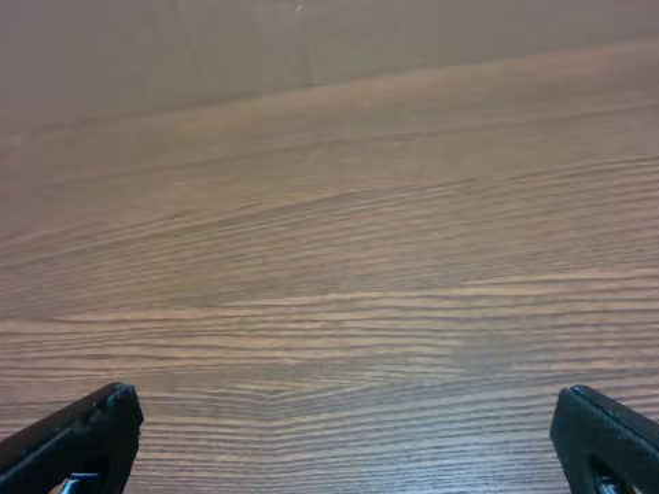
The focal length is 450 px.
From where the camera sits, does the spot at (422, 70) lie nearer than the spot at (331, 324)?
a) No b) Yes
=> a
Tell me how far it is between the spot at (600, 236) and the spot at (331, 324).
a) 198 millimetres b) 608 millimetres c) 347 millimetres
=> a
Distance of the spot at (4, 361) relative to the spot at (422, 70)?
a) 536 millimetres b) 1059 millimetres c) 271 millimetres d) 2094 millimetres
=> a
